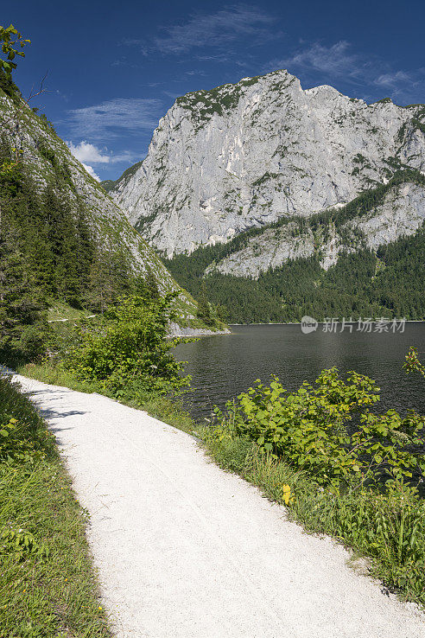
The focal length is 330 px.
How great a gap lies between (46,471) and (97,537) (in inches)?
63.0

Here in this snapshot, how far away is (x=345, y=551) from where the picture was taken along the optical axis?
4811 millimetres

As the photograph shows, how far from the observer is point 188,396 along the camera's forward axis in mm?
31096

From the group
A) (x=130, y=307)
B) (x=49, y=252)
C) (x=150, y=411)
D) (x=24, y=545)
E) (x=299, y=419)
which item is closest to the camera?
(x=24, y=545)

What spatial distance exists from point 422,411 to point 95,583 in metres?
29.1

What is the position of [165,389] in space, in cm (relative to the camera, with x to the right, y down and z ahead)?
(-221, 330, 1515)

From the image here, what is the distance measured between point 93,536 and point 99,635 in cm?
188

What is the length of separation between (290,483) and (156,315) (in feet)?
35.2

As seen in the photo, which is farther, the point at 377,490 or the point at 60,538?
the point at 377,490

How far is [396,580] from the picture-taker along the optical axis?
409 cm

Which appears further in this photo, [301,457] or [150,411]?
[150,411]

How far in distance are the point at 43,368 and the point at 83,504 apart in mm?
16690

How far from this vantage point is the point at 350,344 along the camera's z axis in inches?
3039

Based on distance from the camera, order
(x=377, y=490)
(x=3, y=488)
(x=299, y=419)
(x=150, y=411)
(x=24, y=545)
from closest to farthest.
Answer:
1. (x=24, y=545)
2. (x=3, y=488)
3. (x=377, y=490)
4. (x=299, y=419)
5. (x=150, y=411)

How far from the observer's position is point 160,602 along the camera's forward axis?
12.5 feet

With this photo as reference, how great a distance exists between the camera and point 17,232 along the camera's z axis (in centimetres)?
2762

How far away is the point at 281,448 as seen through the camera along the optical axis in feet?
25.0

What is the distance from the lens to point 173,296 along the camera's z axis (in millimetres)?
16145

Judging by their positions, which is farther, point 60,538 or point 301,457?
point 301,457

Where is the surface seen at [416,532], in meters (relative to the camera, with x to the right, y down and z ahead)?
(2.82, 2.95, 4.52)

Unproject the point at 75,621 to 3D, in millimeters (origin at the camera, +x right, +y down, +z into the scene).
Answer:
(-1398, 3082, 3255)

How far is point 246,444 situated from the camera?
780cm

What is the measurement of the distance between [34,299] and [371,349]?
61.6 metres
